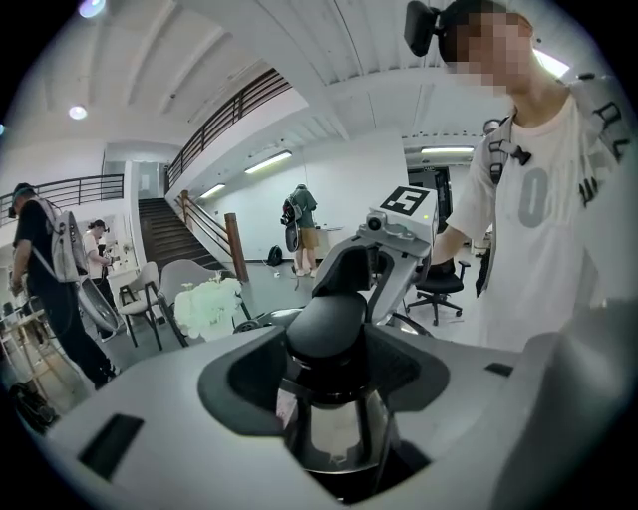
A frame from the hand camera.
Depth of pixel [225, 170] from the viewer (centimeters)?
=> approximately 301.8 centimeters
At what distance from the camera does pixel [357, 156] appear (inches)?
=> approximately 97.9 inches
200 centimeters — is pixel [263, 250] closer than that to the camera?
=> no
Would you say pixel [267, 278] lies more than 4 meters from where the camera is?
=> no
